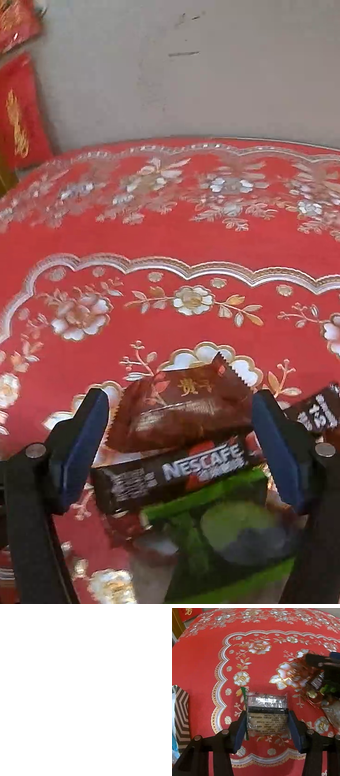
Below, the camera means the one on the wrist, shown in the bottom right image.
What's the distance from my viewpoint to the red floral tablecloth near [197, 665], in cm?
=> 18.0
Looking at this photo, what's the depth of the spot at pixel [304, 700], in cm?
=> 14.3
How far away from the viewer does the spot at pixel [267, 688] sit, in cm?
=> 15.3
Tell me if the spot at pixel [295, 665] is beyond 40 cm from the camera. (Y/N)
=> N.
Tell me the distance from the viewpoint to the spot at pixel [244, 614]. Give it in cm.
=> 26.4
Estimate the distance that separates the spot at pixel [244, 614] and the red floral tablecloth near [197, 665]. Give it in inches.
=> 9.6
